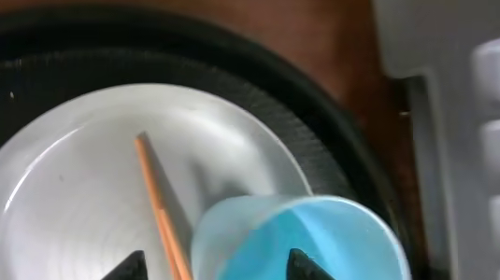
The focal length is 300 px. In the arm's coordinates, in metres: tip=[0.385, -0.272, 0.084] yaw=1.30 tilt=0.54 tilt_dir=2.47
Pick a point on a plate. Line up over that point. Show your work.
Plate: pixel (60, 205)
Where the gripper would land: (184, 223)
Error right in the image ≈ -0.066 m
Error up in the image ≈ 0.011 m
Image right, in the arm's axes = (cos(yaw), sin(yaw)) = (cos(1.30), sin(1.30)) = (0.267, 0.964)
Image up, in the arm's axes = (-sin(yaw), cos(yaw)) = (-0.964, 0.267)
Move = error right × image right + error up × image up = -0.066 × (0.267, 0.964) + 0.011 × (-0.964, 0.267) = (-0.028, -0.061) m
New position = tip + move = (0.385, -0.272) + (-0.028, -0.061) = (0.357, -0.333) m
Length of the move = √((-0.028)² + (-0.061)²) = 0.067 m
Lined up already (within 0.02 m)? 0.067 ≥ 0.02, so no
